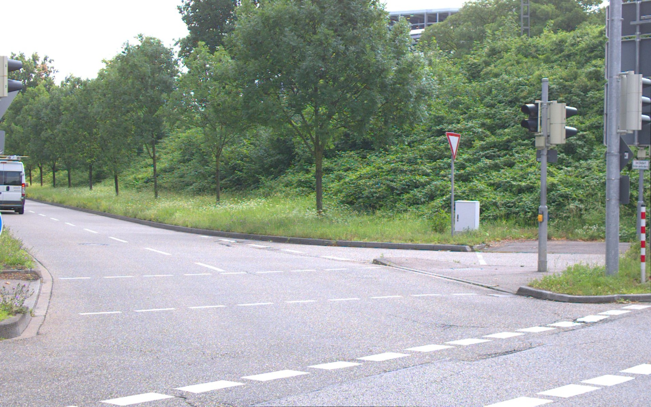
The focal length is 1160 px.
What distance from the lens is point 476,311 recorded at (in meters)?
14.4

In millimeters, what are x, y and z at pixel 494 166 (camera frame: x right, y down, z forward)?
(5656, -1074, 38461)

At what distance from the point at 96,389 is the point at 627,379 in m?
4.20

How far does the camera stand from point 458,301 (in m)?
15.7

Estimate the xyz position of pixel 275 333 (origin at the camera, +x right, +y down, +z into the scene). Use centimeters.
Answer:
(-50, 139, 1208)

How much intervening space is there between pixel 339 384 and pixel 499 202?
26887 mm

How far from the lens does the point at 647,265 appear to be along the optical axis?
694 inches

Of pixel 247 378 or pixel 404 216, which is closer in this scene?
pixel 247 378

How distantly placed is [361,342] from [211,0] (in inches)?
2419

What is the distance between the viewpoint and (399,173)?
41.0 meters

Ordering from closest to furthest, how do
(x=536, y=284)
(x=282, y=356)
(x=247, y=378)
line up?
(x=247, y=378) < (x=282, y=356) < (x=536, y=284)

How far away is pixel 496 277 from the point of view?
1972 centimetres

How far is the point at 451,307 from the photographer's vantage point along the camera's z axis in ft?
48.6

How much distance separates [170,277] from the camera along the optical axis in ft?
62.3

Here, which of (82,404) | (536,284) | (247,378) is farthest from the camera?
(536,284)

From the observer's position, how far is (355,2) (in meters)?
37.6

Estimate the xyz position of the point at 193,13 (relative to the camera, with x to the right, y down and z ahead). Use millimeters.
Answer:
(-7987, -11393, 71691)

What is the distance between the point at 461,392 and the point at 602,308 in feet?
21.3

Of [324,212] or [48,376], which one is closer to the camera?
[48,376]

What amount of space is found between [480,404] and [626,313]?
21.6ft

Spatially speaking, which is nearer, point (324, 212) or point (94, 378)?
point (94, 378)

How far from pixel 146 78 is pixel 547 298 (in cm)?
5493

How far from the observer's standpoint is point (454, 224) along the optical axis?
33791mm
